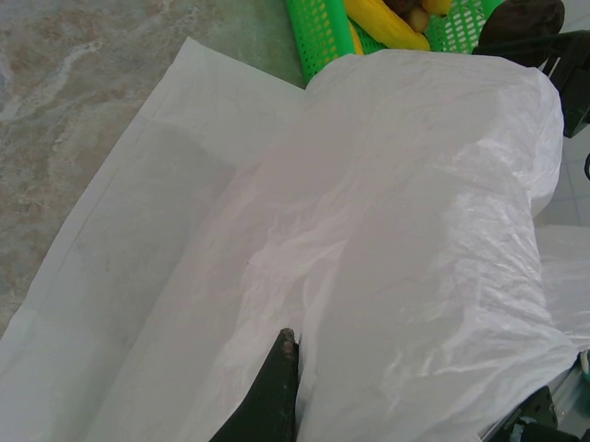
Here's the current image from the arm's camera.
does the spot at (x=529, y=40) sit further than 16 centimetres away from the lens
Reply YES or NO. YES
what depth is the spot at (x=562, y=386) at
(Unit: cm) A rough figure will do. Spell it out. fifty-eight centimetres
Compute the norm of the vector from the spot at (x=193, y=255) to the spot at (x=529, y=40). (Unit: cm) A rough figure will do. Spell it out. thirty centimetres
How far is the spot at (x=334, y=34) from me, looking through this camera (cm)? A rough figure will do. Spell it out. twenty-nine centimetres
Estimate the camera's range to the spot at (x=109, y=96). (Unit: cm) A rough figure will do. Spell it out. twenty-seven centimetres
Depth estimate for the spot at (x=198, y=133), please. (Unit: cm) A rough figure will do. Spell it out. thirty centimetres
